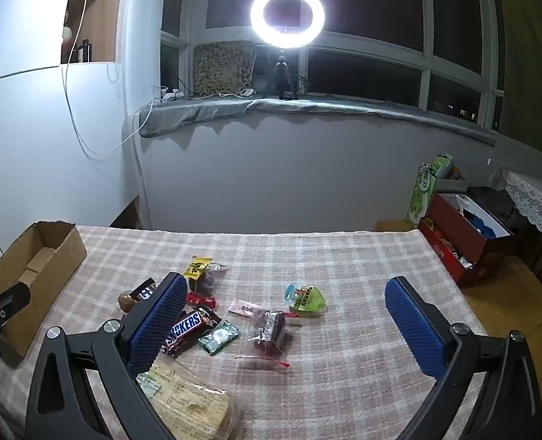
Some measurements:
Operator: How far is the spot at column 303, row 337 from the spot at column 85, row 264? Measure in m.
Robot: about 0.382 m
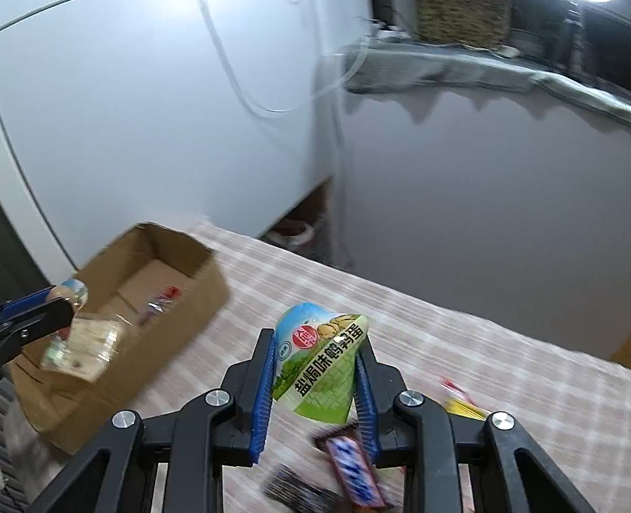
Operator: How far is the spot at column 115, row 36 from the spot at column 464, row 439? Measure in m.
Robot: about 0.469 m
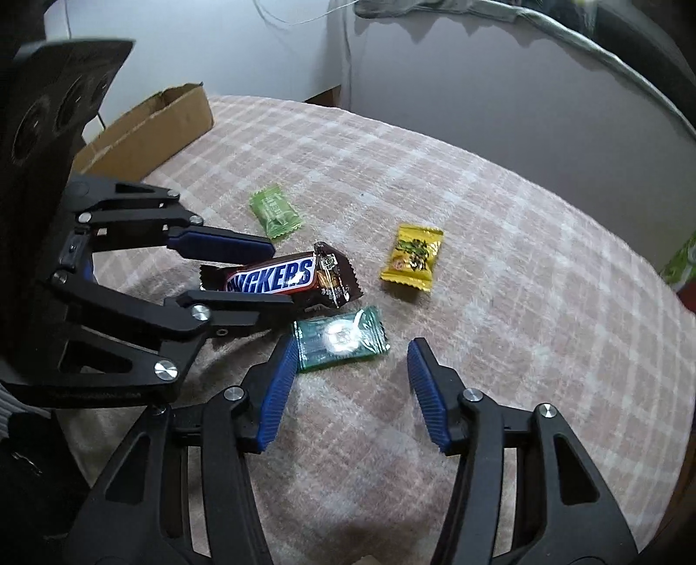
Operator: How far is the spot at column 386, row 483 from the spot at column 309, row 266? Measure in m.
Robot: about 0.109 m
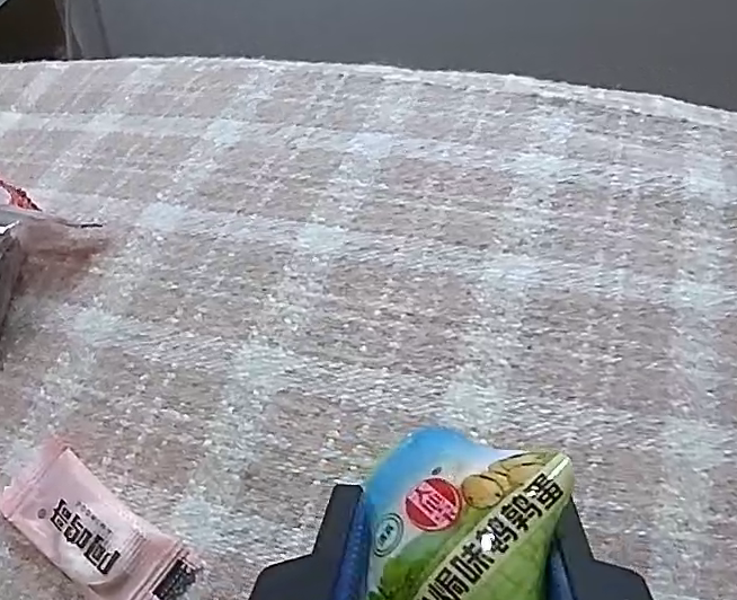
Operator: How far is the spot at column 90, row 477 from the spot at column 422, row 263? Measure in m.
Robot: about 0.091 m
